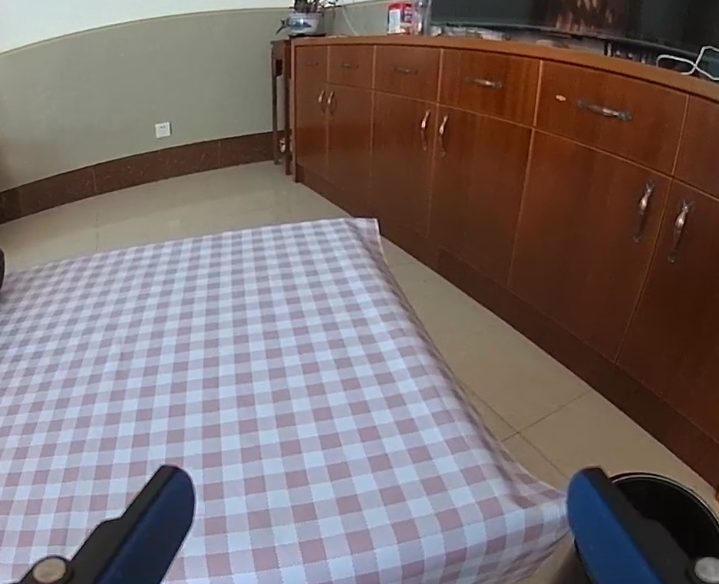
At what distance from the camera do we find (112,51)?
2.10 m

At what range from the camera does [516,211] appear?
1.16 metres

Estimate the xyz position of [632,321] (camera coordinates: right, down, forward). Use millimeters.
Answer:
(599, 52, 905)

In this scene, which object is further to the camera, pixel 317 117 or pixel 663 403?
pixel 317 117

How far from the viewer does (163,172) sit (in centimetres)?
258.4

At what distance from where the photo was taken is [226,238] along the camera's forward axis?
65.7 centimetres

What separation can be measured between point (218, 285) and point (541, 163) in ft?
2.77

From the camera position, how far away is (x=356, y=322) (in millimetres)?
464

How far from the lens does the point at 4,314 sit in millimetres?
490

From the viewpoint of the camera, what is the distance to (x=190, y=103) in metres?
2.48

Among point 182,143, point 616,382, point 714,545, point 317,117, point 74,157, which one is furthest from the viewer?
point 182,143

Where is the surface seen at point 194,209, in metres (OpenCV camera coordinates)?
(-0.791, -0.409, 2.142)

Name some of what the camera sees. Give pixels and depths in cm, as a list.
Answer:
- checkered tablecloth (143, 370): 40.0 cm

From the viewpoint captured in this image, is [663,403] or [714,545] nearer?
[714,545]

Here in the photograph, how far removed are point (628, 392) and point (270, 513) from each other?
0.96m

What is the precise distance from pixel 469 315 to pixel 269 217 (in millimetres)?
1068

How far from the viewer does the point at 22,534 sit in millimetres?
234

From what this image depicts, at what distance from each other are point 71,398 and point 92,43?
2.54 metres
